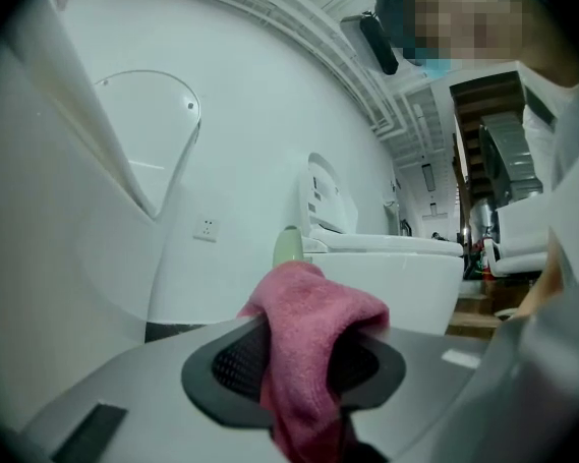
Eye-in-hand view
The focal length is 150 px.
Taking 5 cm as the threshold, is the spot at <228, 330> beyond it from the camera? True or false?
true

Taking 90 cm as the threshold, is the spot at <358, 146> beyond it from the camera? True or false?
true

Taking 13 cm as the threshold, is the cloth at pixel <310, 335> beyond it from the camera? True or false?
false

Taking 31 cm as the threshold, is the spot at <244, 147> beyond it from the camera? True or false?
true

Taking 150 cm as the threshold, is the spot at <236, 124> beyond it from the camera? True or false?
false

